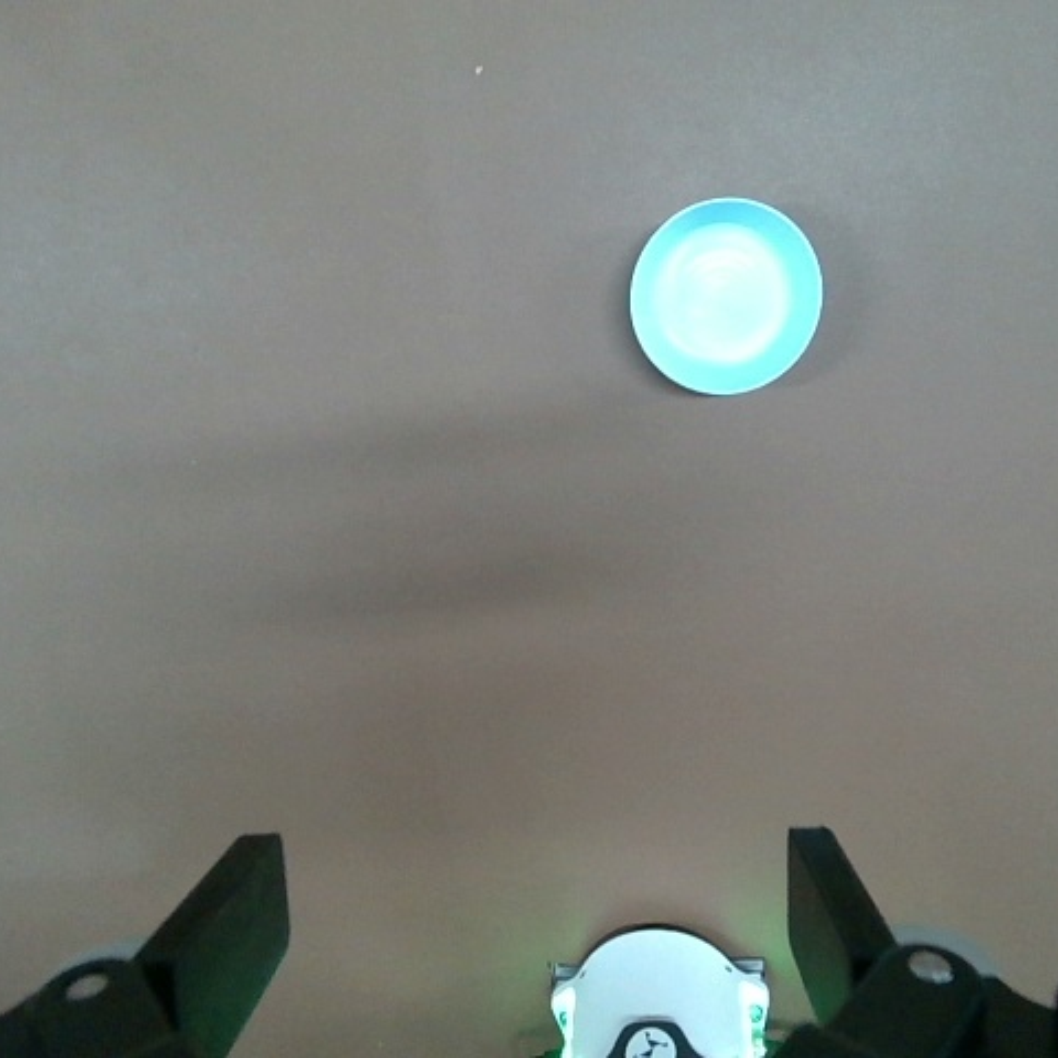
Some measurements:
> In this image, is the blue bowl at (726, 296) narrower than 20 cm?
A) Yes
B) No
A) Yes
